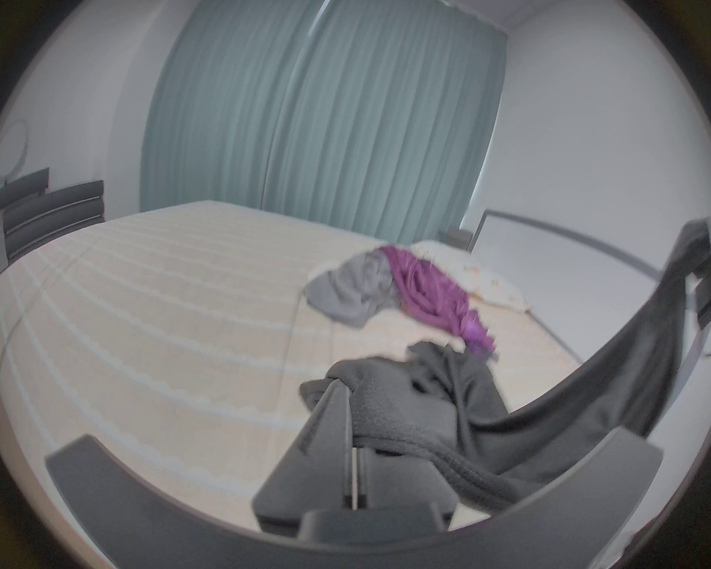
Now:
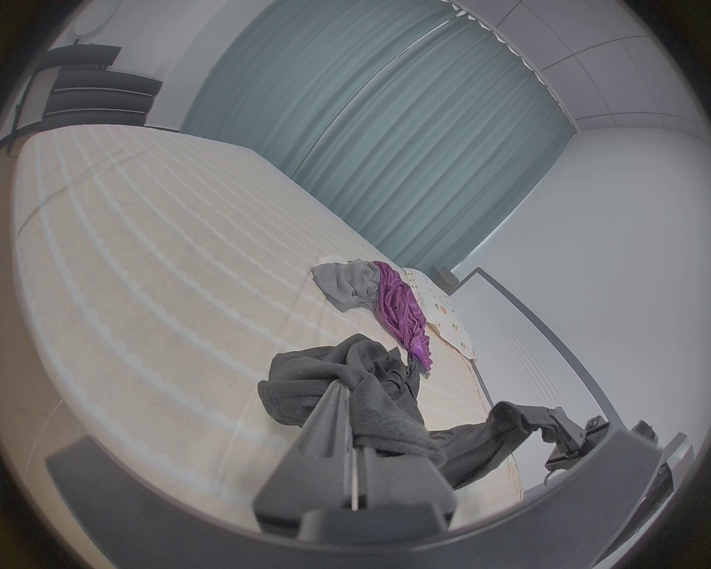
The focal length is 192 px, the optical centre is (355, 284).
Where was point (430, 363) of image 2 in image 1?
[492, 341]
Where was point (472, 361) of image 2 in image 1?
[529, 311]
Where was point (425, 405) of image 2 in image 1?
[511, 399]
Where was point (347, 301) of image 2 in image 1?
[360, 312]
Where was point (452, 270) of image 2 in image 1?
[461, 225]
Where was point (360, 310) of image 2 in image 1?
[383, 316]
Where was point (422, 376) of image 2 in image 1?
[491, 362]
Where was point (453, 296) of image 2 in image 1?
[475, 251]
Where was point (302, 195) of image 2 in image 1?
[274, 218]
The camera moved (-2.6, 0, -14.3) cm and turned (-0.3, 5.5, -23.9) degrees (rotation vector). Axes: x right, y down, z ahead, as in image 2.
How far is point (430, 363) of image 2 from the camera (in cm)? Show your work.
Match in image 1: (492, 341)
Lens distortion: too large to triangulate
Depth by eye ≈ 60.0 cm
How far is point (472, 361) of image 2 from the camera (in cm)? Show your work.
Match in image 1: (529, 311)
Lens distortion: too large to triangulate
Depth by eye ≈ 94.2 cm
